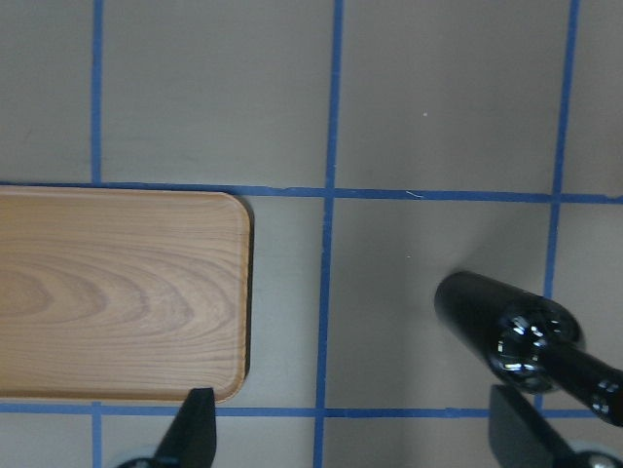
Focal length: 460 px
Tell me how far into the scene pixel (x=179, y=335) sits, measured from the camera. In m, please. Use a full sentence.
The camera sees pixel (x=179, y=335) at a depth of 0.482 meters.
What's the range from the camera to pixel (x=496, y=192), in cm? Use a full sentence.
Relative to the camera, pixel (x=496, y=192) sits at a depth of 48.2 centimeters.
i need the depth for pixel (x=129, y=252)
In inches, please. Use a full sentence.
Pixel (x=129, y=252) is at a depth of 18.6 inches.
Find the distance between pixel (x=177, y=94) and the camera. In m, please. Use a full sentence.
Pixel (x=177, y=94) sits 0.464 meters from the camera.
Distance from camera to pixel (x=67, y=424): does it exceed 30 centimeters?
Yep.
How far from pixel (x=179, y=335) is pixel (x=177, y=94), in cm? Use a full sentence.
The real-world distance between pixel (x=177, y=94) and pixel (x=179, y=335) is approximately 25.1 centimeters.
